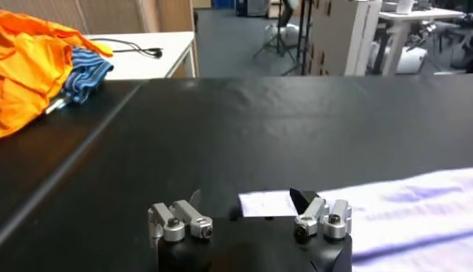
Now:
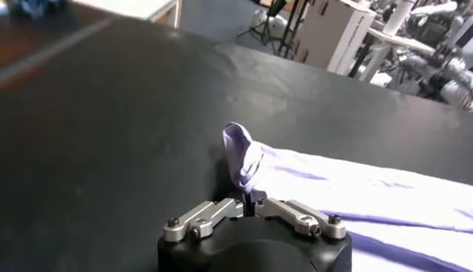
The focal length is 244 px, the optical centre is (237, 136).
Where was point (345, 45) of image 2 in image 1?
[359, 38]
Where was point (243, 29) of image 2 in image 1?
[257, 49]
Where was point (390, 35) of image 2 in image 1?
[405, 13]
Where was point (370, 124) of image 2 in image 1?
[390, 120]
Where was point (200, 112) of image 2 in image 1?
[222, 151]
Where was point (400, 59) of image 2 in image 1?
[428, 30]
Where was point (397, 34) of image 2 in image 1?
[413, 9]
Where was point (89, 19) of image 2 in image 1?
[123, 92]
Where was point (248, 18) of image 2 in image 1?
[260, 36]
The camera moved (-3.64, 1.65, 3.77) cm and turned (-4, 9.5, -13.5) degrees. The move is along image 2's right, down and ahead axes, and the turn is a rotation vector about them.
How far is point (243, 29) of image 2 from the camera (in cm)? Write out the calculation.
Same point in image 1: (257, 49)
Lens distortion: small
With the camera's turn undone = (257, 49) rotated by (4, -9.5, 13.5) degrees = (239, 33)
Disparity in x = 239 - 243 = -4 px, too small to triangulate
Depth by eye ~ 352.3 cm
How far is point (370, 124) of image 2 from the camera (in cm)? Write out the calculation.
Same point in image 1: (390, 120)
Lens distortion: small
With the camera's turn undone = (390, 120) rotated by (4, -9.5, 13.5) degrees = (340, 134)
Disparity in x = 340 - 370 = -30 px
Pixels from centre = 340 - 237 = 103 px
Depth = (focal length * move right - pixels from centre * move ahead) / disparity = (244 * (-3.64) - 103 * 3.77) / (-30) = (-888.16 - 388.31) / (-30) = -1276.47 / (-30) = 42.5 cm
